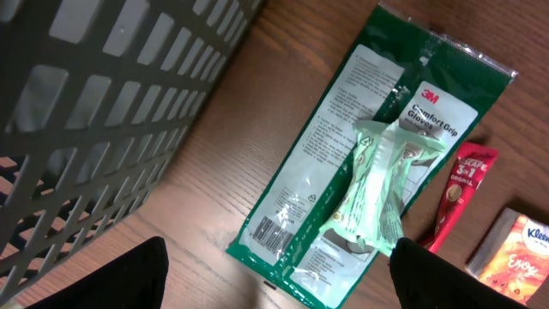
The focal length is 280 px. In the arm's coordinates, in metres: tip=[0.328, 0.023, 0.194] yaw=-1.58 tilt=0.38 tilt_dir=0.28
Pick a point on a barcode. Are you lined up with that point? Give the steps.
Barcode: pixel (271, 236)
Going straight down, the gripper lands at: (296, 171)
Error right in the image ≈ -0.025 m
Error up in the image ≈ -0.071 m
Image right, in the arm's axes = (cos(yaw), sin(yaw)) = (cos(-1.58), sin(-1.58)) = (-0.009, -1.000)
Image up, in the arm's axes = (-sin(yaw), cos(yaw)) = (1.000, -0.009)
Move = error right × image right + error up × image up = -0.025 × (-0.009, -1.000) + (-0.071) × (1.000, -0.009) = (-0.071, 0.026) m
Target = tip + move = (0.328, 0.023) + (-0.071, 0.026) = (0.257, 0.049) m
Distance to move = √((-0.071)² + 0.026²) = 0.076 m
Lined up (within 0.02 m)? 0.076 ≥ 0.02, so no
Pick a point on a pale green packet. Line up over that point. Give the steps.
Pale green packet: pixel (364, 220)
Going straight down, the gripper lands at: (296, 171)
Error right in the image ≈ 0.062 m
Error up in the image ≈ -0.035 m
Image right, in the arm's axes = (cos(yaw), sin(yaw)) = (cos(-1.58), sin(-1.58)) = (-0.009, -1.000)
Image up, in the arm's axes = (-sin(yaw), cos(yaw)) = (1.000, -0.009)
Move = error right × image right + error up × image up = 0.062 × (-0.009, -1.000) + (-0.035) × (1.000, -0.009) = (-0.036, -0.062) m
Target = tip + move = (0.328, 0.023) + (-0.036, -0.062) = (0.292, -0.039) m
Distance to move = √((-0.036)² + (-0.062)²) = 0.072 m
Lined up already (within 0.02 m)? 0.072 ≥ 0.02, so no
